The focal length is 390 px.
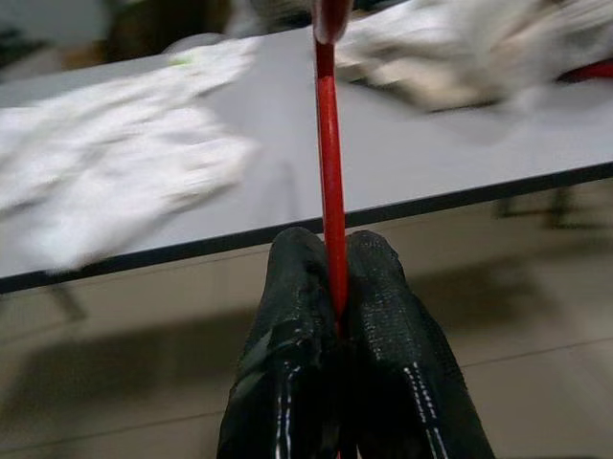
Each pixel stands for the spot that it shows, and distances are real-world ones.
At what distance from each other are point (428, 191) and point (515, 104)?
147 millimetres

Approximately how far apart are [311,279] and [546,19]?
0.44 meters

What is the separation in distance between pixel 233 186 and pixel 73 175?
168 millimetres

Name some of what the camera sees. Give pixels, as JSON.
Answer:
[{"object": "thin red wire hanger", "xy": [329, 143]}]

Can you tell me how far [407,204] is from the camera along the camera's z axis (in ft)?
1.10

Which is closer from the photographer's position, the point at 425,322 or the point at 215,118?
the point at 425,322

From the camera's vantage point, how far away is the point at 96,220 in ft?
1.02

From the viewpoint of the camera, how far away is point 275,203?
351 mm

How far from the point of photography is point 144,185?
36.0cm

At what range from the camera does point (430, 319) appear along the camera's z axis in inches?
2.51

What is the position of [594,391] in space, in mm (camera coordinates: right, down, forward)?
(652, 382, 879)

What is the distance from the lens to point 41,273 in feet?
0.94

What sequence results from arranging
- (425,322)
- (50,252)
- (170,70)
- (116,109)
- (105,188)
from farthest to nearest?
1. (170,70)
2. (116,109)
3. (105,188)
4. (50,252)
5. (425,322)

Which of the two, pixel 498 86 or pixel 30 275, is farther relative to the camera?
pixel 498 86

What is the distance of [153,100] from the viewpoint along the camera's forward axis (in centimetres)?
51.0

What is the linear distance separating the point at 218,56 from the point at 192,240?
572mm

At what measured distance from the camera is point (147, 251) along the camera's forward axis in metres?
0.30

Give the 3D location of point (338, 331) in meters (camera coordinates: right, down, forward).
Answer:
(0.005, 0.018, 0.067)
